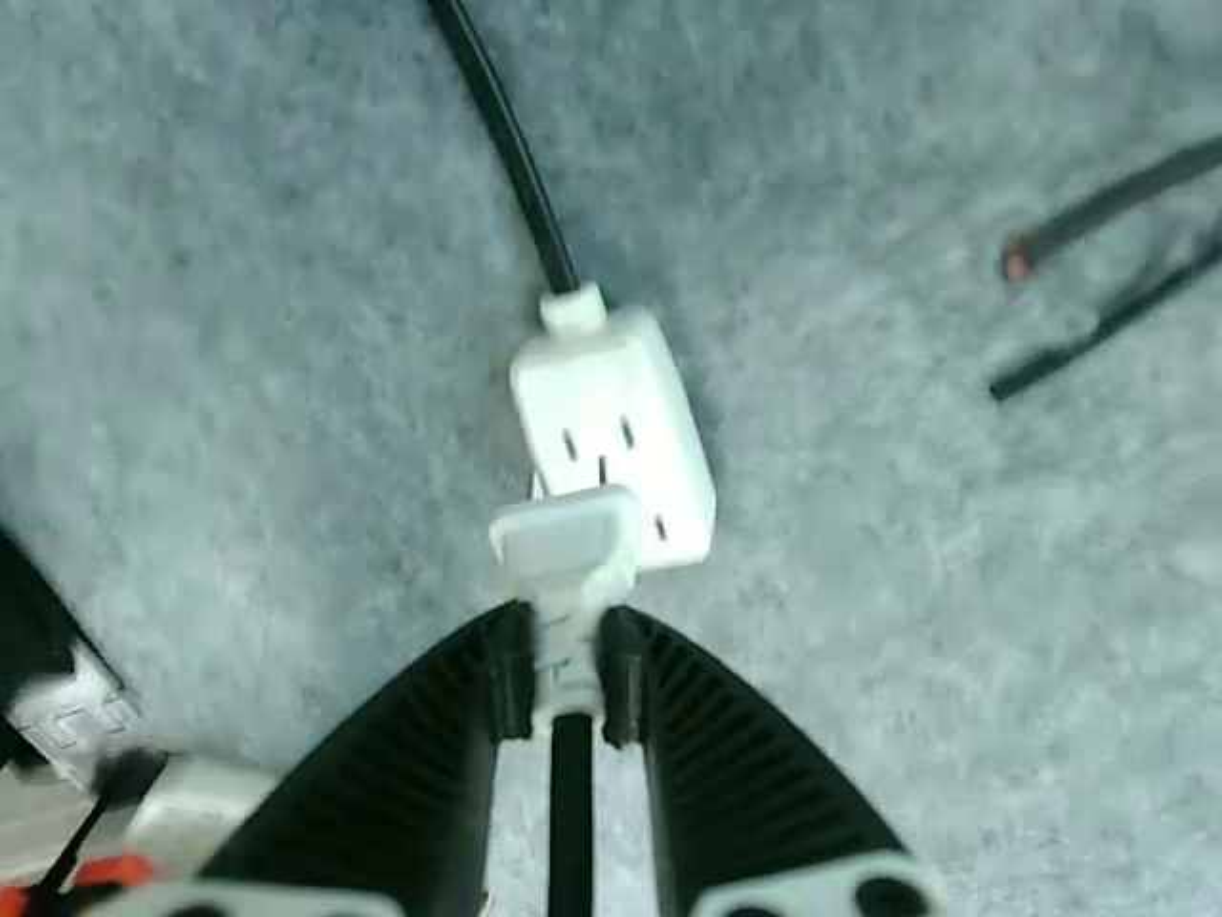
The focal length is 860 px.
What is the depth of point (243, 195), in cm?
16.1
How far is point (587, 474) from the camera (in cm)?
16.7
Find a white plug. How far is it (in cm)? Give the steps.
Pixel: (604, 411)
Endpoints: (568, 294), (652, 568)
Apparent span = sqrt((652 - 568)^2 + (568 - 294)^2) = 287 px
Actual span ≈ 5.8 cm
Depth = focal length * actual span / apparent span = 860 * 5.8 / 287 = 17.4 cm
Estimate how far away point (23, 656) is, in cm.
21.4
